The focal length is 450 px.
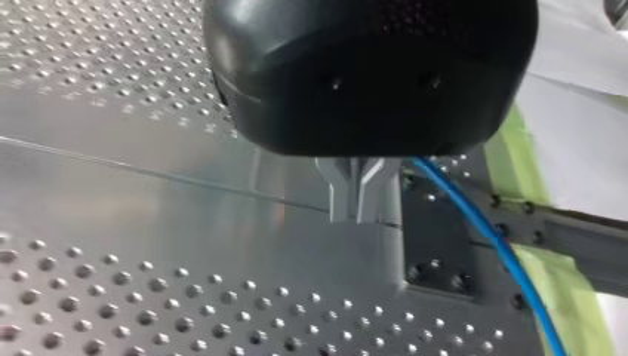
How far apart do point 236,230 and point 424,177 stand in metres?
0.156

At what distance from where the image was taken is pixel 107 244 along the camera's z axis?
0.265 m

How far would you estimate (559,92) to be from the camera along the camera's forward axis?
1.658 feet

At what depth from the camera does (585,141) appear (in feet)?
1.495

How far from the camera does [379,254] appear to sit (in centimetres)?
30.6

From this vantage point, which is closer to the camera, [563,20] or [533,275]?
[533,275]

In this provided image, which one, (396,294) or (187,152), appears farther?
(187,152)

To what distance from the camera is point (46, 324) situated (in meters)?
0.230

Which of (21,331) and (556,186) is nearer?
(21,331)

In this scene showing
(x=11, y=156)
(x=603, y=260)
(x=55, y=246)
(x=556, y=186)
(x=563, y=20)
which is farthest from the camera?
(x=563, y=20)

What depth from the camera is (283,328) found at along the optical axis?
0.258 meters

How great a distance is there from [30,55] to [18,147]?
0.321ft

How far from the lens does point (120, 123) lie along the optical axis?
32.5cm

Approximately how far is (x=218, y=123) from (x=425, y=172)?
17.0 centimetres

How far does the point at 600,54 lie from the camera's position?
63.8cm

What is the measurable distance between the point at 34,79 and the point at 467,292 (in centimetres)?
34.3

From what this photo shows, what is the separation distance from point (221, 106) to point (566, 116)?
0.359 meters

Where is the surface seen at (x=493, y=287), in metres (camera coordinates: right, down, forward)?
(0.120, 0.065, 0.310)

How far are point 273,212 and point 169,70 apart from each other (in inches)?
6.40

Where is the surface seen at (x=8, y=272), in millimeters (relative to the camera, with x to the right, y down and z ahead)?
(-167, 43, 241)

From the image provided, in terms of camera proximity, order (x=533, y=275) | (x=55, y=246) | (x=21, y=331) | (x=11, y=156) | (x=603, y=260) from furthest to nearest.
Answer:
1. (x=603, y=260)
2. (x=533, y=275)
3. (x=11, y=156)
4. (x=55, y=246)
5. (x=21, y=331)

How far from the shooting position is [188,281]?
0.262 m

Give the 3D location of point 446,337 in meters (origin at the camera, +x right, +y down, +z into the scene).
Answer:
(0.078, 0.089, 0.278)
